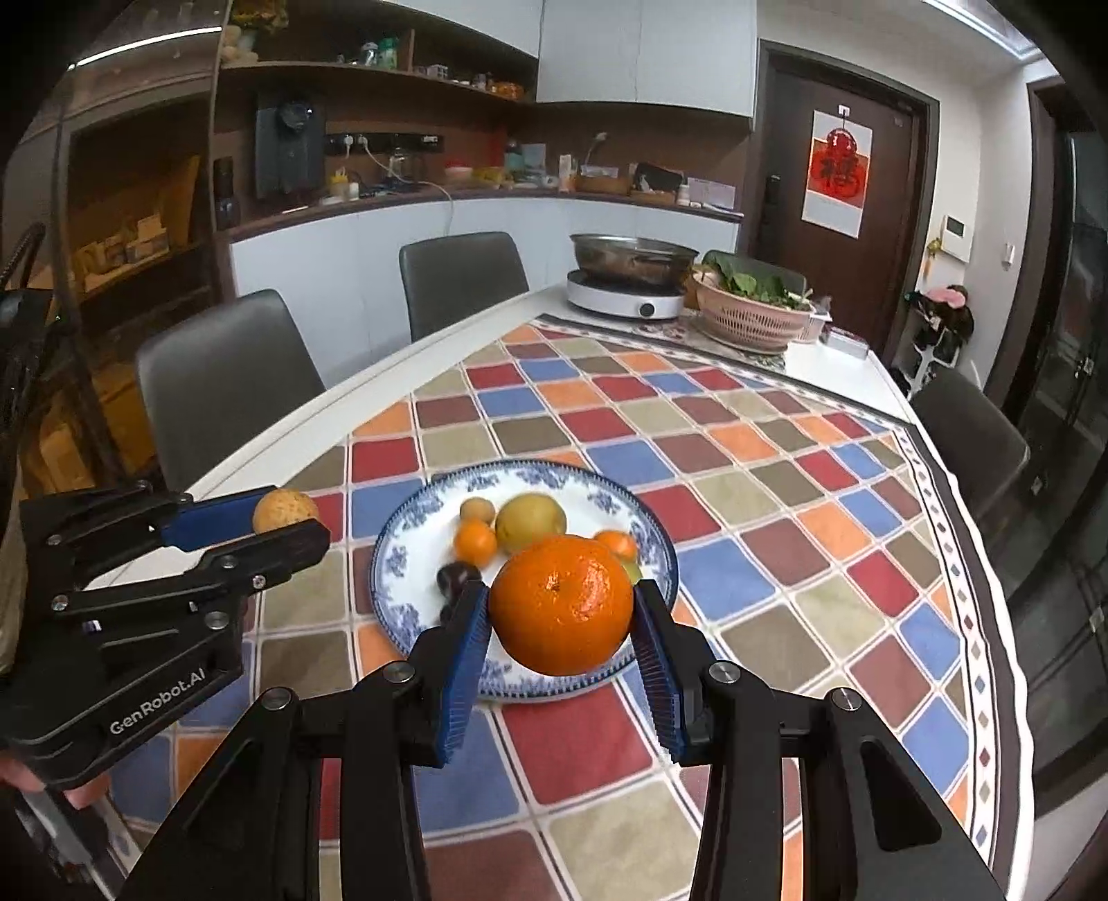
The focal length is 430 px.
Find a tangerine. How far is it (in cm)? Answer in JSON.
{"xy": [559, 601], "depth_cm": 10.4}
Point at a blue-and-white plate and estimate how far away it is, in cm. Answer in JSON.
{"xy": [413, 545], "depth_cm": 30.5}
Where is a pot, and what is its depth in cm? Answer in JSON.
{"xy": [629, 260], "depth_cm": 70.6}
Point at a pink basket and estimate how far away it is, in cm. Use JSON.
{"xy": [752, 324], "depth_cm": 64.9}
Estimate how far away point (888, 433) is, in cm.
53.4
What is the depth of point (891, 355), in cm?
168.2
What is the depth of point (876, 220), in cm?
147.6
